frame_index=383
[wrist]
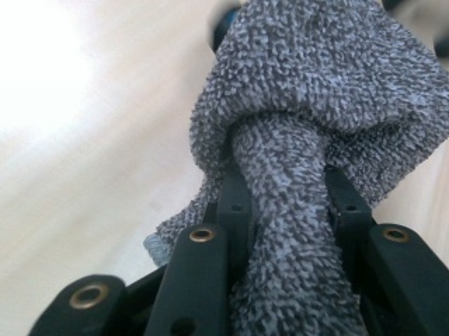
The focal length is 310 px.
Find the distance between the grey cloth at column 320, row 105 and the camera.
Around 3.0 in.
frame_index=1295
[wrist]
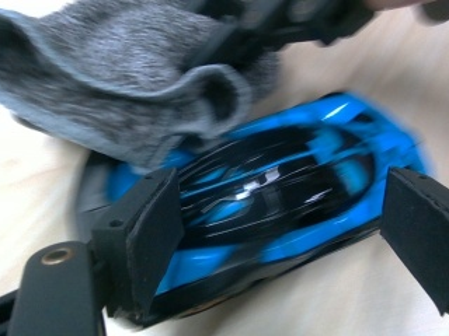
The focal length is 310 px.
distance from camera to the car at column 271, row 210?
Around 4.3 in.
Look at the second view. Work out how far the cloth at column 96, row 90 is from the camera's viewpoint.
Around 4.2 in.
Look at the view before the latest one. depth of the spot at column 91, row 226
Around 5.7 in.
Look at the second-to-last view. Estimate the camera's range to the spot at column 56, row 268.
Around 5.3 in.
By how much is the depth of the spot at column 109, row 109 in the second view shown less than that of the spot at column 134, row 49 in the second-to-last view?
3.8 in.
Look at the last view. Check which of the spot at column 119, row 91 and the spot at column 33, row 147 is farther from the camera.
The spot at column 33, row 147.
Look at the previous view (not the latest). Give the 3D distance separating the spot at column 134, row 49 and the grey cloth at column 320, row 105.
Around 6.5 in.
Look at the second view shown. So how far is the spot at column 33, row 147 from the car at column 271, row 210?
Around 4.8 in.
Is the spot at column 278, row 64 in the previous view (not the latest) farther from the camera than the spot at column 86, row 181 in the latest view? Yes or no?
No.
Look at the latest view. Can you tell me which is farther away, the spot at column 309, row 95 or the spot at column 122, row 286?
The spot at column 309, row 95.
